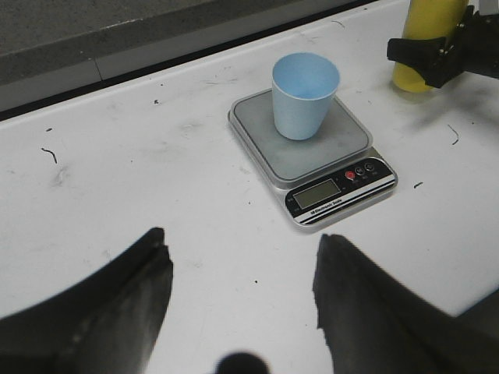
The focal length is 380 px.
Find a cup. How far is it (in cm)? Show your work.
Pixel: (306, 78)
Endpoints: (306, 52), (306, 139)
Apparent size = 139 − 52 = 87 px
Actual size ≈ 9.9 cm
Depth = focal length × actual size / apparent size = 380 × 9.9 / 87 = 43.2 cm
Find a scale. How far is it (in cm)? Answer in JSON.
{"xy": [324, 177], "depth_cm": 45.6}
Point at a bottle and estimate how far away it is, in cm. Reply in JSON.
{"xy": [432, 19], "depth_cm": 45.7}
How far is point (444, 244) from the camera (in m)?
0.434
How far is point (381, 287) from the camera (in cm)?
8.5
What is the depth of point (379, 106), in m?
0.560
